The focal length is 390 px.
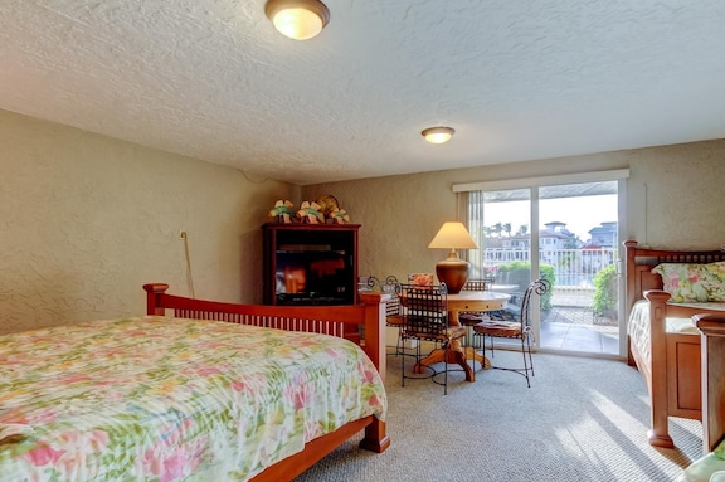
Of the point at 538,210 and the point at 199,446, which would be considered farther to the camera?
the point at 538,210

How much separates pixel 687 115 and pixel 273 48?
311 cm

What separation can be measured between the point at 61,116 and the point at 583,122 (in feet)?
13.3

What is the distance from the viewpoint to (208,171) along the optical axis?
436 centimetres

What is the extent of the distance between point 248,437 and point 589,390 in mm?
2868

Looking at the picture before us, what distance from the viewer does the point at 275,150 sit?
12.9ft

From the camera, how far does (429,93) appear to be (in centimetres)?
259

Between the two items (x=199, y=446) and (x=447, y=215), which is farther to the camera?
(x=447, y=215)

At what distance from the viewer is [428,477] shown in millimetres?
1915

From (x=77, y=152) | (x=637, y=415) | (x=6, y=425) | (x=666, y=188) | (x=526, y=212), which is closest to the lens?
(x=6, y=425)

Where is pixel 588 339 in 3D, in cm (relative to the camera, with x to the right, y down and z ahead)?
(246, 107, 424)

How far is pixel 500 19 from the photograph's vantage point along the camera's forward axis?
5.86 feet

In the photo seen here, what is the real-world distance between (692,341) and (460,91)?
2.01 metres

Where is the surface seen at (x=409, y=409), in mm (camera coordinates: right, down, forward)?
(339, 1214, 2785)

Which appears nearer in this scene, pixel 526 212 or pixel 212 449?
pixel 212 449

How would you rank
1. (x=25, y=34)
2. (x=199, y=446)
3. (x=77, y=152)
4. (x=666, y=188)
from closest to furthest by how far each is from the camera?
(x=199, y=446) → (x=25, y=34) → (x=77, y=152) → (x=666, y=188)

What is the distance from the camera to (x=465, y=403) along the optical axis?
290 cm

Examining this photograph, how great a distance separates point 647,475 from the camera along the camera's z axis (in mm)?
1928

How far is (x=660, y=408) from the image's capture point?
2231 millimetres

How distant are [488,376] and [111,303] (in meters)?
3.42

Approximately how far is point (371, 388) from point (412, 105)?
191 cm

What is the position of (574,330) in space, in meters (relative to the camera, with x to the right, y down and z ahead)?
(2.36, 1.00, 4.33)

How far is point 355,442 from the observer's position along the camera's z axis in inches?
90.4
